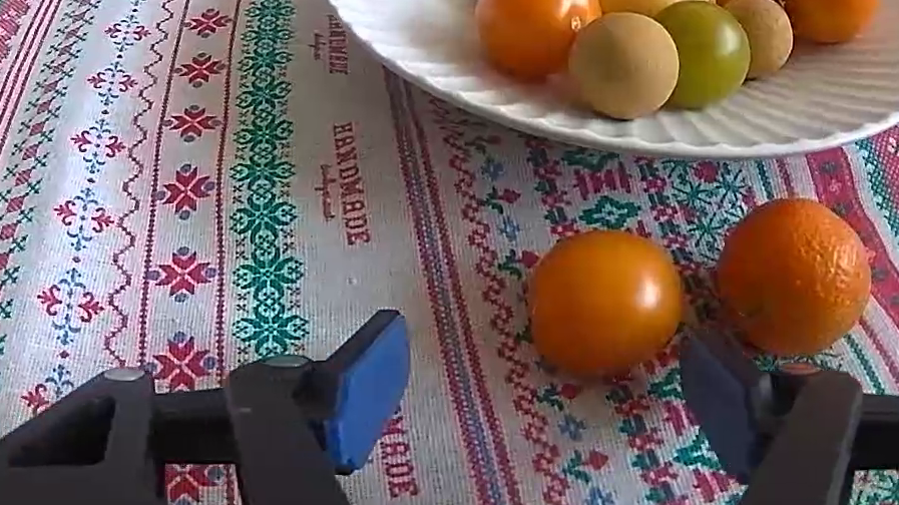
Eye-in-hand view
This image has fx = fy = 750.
So the gripper opens to 0.6 inches. Is the smooth orange fruit at (603, 302) narrow enough for it?
1. No
2. Yes
1. No
Going by the photo, to move the smooth orange fruit at (603, 302) to where the dimpled mandarin is, would you go right or left?
1. left
2. right
2. right
